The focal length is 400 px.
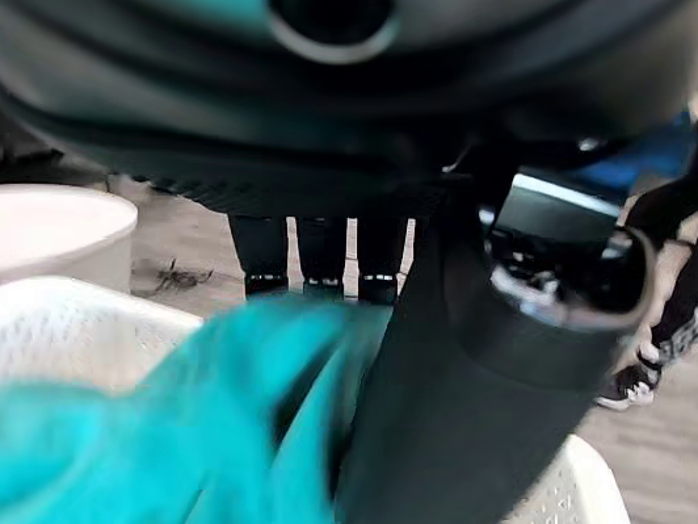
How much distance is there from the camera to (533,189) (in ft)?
0.21

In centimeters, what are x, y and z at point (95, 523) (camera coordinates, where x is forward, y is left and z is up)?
(10.2, 6.7, -6.9)

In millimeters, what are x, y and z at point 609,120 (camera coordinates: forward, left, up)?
(55, -36, 19)

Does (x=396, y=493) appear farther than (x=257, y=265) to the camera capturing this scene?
No

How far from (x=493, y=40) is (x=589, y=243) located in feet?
0.12

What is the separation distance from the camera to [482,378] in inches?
2.49

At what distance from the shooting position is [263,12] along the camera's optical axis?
4.6cm

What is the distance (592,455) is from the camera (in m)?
0.20

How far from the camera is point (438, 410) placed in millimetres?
69

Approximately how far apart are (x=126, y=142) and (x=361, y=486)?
3.19 inches

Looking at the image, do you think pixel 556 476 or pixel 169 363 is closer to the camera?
pixel 169 363

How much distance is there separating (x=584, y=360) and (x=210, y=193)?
73 millimetres

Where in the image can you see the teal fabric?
[176,478]

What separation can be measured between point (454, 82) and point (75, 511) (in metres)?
0.14

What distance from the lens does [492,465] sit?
71mm

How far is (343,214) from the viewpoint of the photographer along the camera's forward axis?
9.3 cm

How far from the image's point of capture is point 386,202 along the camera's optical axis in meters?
0.09

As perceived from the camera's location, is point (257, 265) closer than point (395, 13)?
No
